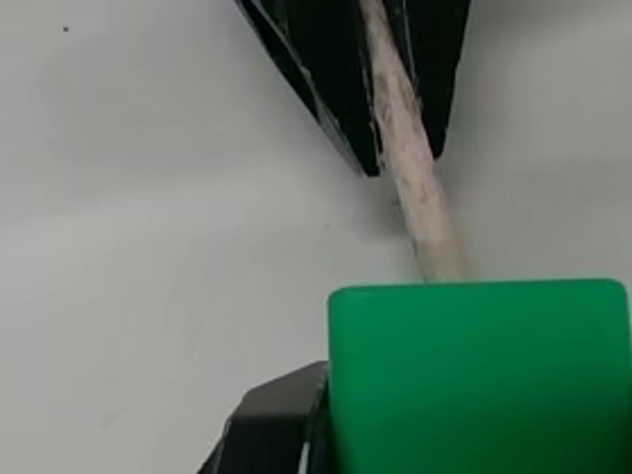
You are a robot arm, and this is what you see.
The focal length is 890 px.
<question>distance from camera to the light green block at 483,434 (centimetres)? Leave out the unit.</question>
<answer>7.5</answer>
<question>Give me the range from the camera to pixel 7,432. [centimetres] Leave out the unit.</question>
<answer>10.7</answer>
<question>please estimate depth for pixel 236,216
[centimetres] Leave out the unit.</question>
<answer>11.5</answer>
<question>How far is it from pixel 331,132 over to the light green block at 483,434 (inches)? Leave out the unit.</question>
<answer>1.5</answer>
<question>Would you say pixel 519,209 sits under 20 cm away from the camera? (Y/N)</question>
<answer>Y</answer>
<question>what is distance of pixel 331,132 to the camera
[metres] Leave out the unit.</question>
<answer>0.099</answer>
